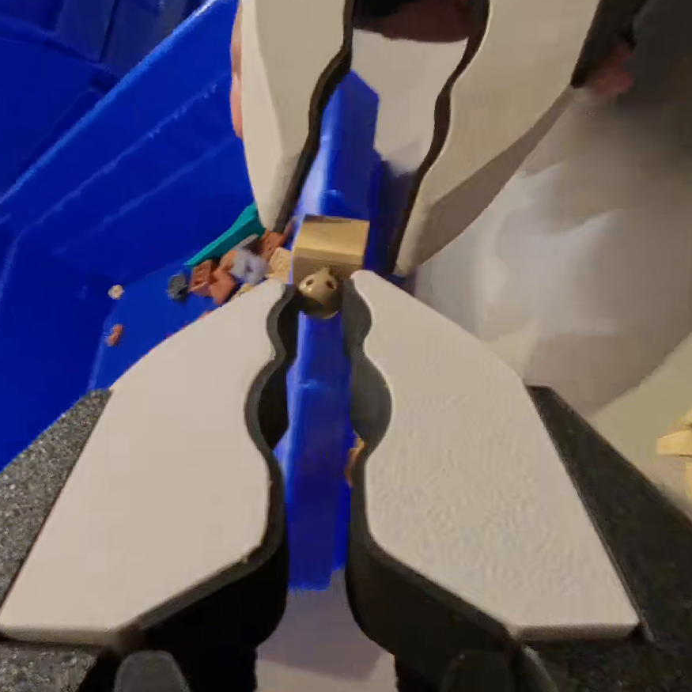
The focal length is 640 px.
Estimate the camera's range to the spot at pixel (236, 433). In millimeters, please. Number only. 87
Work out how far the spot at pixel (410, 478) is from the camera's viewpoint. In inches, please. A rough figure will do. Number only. 3
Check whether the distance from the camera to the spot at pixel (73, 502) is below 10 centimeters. yes
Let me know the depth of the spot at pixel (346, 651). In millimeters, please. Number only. 227
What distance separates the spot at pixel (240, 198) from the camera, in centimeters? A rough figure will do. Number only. 35
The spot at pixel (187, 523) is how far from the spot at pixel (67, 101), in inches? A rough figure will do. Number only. 14
